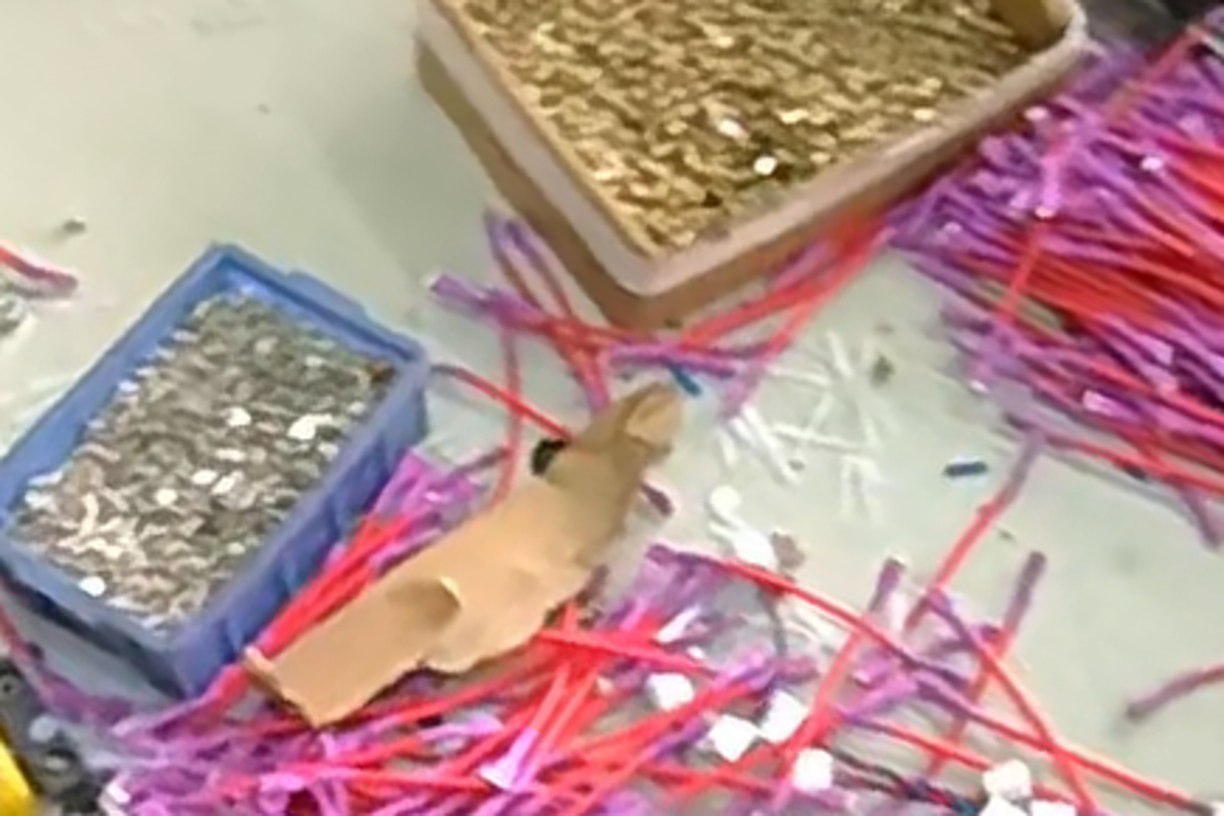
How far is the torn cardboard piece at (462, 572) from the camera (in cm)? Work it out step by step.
Opposite edges: (275, 698), (682, 394)
True size ≈ 17.5 cm
Size in the image = √((682 − 275)² + (698 − 394)²) = 508 px
Focal length ≈ 1860 px
Depth = focal length × true size / size in the image = 1860 × 17.5 / 508 = 64.1 cm
